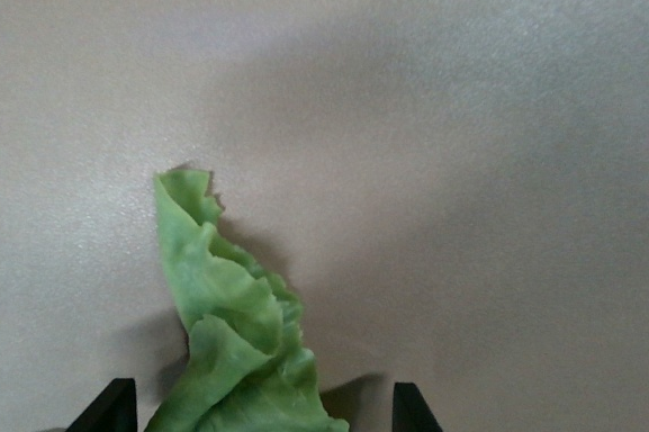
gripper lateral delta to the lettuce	Left: 0.6 centimeters.
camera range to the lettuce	14.5 centimeters.
